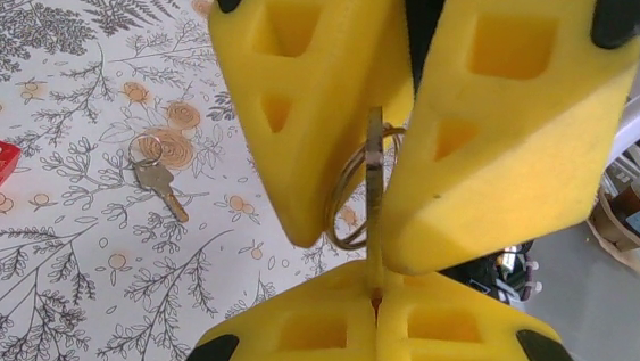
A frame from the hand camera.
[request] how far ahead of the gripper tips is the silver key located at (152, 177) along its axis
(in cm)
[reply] 18.5 centimetres
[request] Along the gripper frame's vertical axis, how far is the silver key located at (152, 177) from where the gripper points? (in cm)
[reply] 9.4 centimetres down
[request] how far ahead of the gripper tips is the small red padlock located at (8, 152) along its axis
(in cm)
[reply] 13.3 centimetres
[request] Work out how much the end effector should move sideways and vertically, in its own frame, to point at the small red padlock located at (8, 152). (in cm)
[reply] 19.4 centimetres to the left, then 4.5 centimetres down
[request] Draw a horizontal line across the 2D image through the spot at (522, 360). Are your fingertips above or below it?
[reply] above
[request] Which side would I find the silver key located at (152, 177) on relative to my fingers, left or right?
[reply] left
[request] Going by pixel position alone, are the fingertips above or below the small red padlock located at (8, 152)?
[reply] below
